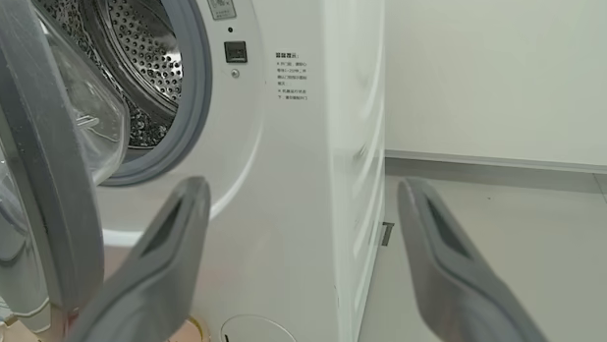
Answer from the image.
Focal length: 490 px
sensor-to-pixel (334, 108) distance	452 millimetres.
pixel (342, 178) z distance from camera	509 millimetres.
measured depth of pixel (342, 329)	564 millimetres.
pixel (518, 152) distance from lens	1032 millimetres.
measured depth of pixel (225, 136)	499 millimetres.
